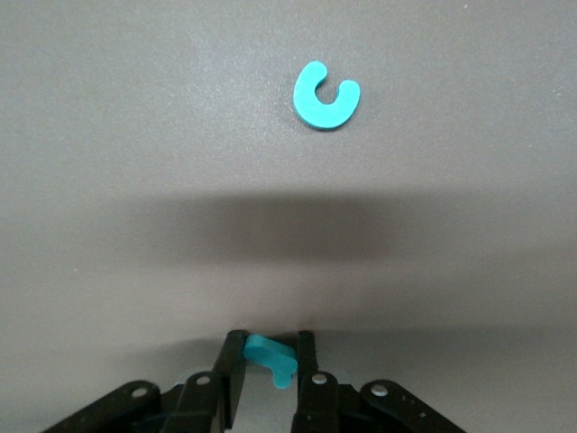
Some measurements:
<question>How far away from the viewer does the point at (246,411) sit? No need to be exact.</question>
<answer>16 cm</answer>
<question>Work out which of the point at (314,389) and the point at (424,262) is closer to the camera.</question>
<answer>the point at (314,389)</answer>
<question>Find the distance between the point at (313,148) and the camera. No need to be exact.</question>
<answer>14 cm</answer>
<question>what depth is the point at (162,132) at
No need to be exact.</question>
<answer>14 cm</answer>
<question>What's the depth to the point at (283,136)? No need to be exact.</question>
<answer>14 cm</answer>
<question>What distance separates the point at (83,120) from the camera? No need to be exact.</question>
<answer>14 cm</answer>
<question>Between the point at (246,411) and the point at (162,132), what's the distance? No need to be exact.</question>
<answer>13 cm</answer>
